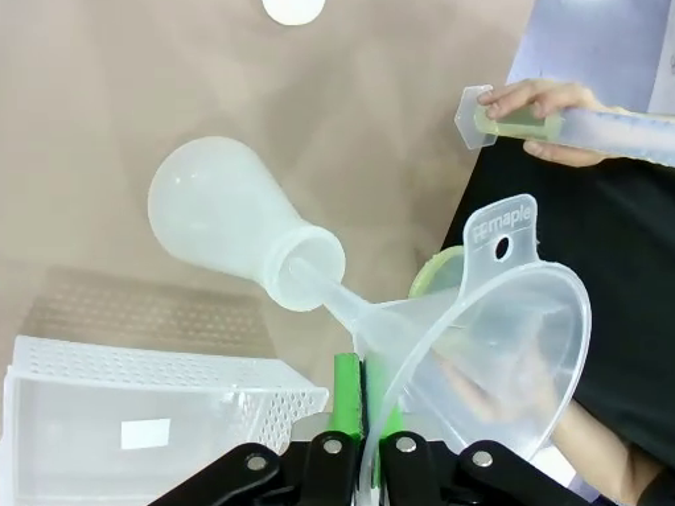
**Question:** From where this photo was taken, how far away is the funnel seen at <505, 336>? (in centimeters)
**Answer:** The estimated depth of the funnel seen at <505, 336> from the camera is 15.7 cm.

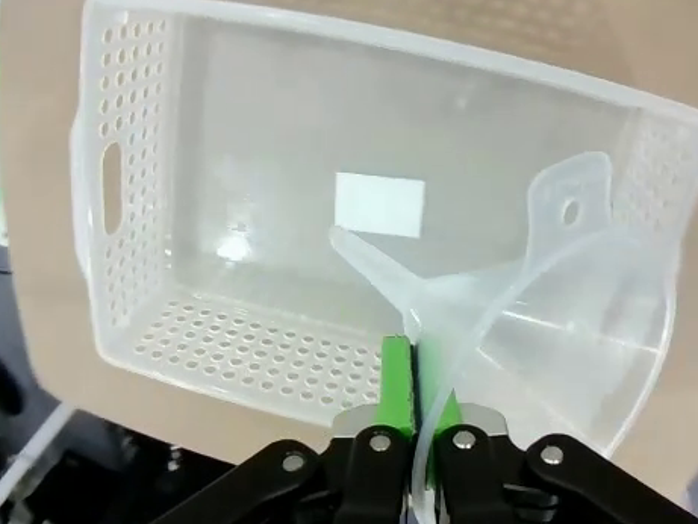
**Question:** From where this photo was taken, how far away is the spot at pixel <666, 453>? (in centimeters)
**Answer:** The estimated depth of the spot at pixel <666, 453> from the camera is 36.8 cm.

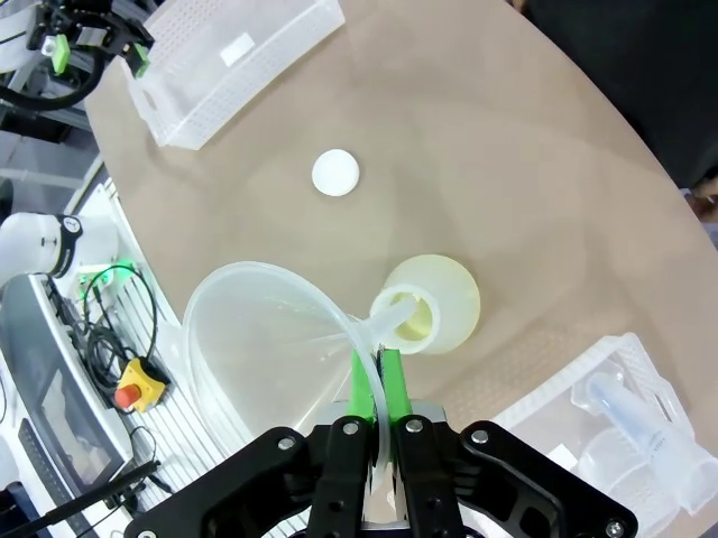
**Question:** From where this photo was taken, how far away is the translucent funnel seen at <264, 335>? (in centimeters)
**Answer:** The estimated depth of the translucent funnel seen at <264, 335> from the camera is 17.6 cm.

